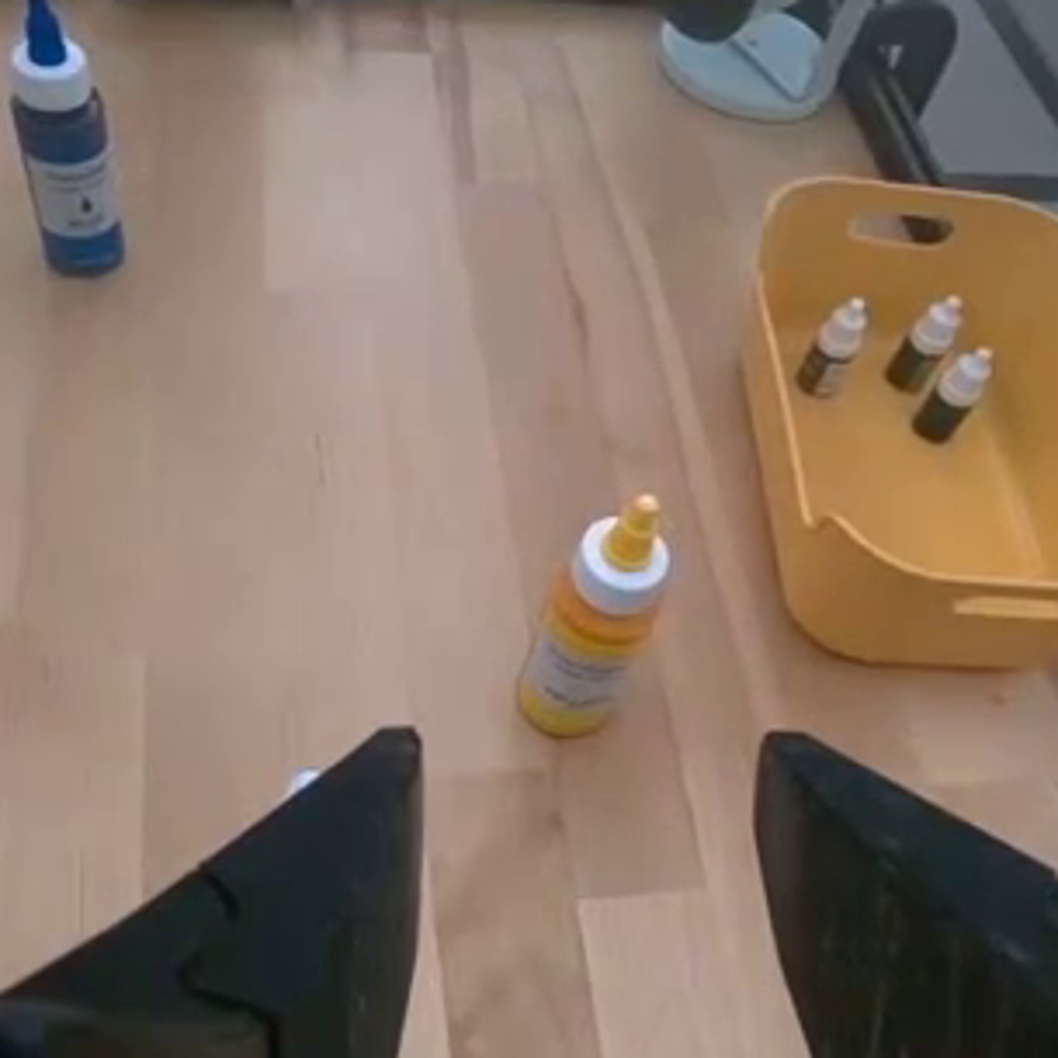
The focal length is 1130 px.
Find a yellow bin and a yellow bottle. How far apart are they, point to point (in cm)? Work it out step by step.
Yellow bin: at (983, 546), depth ≈ 47.8 cm
Yellow bottle: at (598, 619), depth ≈ 34.3 cm
Offset in the image plane ≈ 18.0 cm
Depth offset = 47.8 − 34.3 = 13.5 cm
Distance = √(offset in the image plane² + depth offset²) = √(18.0² + 13.5²) = 22.5 cm
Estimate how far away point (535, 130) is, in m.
0.594
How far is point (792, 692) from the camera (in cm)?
43.2
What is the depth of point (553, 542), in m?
0.453
